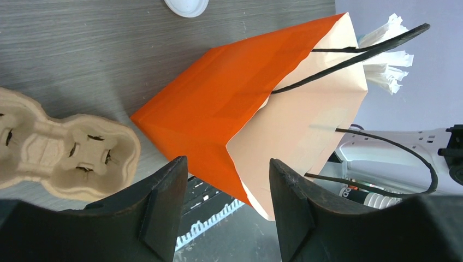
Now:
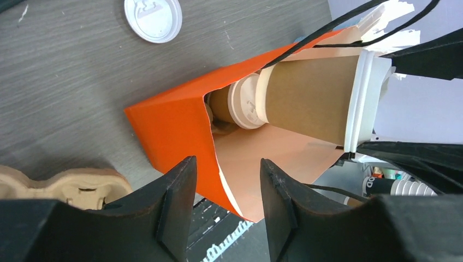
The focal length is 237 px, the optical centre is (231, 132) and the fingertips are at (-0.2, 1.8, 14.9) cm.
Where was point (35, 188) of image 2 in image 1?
[53, 121]
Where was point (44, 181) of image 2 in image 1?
[60, 119]
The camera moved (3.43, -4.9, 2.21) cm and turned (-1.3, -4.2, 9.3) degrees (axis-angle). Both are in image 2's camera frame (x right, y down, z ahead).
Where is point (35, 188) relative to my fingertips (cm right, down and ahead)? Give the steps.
Match in image 1: (53, 121)
Lens distortion: small
With the camera's turn undone = (53, 121) rotated by (1.3, 4.2, -9.3) degrees = (79, 142)
Shift in y = 142 - 188 = -46 px
Pixels from centre = 142 - 132 = 10 px
Depth = (focal length * move down - pixels from centre * move ahead) / shift = (237 * (-4.9) - 10 * 2.21) / (-46) = (-1161.3 - 22.1) / (-46) = -1183.4 / (-46) = 25.7 cm
Right of the camera ~ -21.6 cm
Down from the camera ~ 6.2 cm
From the fingertips = (right, down, depth) - fingertips = (-21.6, 6.2, 25.7) - (-0.2, 1.8, 14.9) = (-21.4, 4.4, 10.8) cm
Would the fingertips close on that exact spot? no
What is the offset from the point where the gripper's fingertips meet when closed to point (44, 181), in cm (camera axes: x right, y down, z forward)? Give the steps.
Match in image 1: (60, 119)
Lens distortion: small
With the camera's turn undone = (60, 119) rotated by (1.3, 4.2, -9.3) degrees = (85, 140)
Shift in x = 85 - 44 = 41 px
Pixels from centre = 85 - 231 = -146 px
Depth = (focal length * move right - pixels from centre * move ahead) / shift = (237 * 3.43 - (-146) * 2.21) / 41 = (812.91 - (-322.66)) / 41 = 1135.57 / 41 = 27.7 cm
Right of the camera ~ -22.2 cm
Down from the camera ~ 5.8 cm
From the fingertips = (right, down, depth) - fingertips = (-22.2, 5.8, 27.7) - (-0.2, 1.8, 14.9) = (-22.0, 4.0, 12.8) cm
Would the fingertips close on that exact spot? no
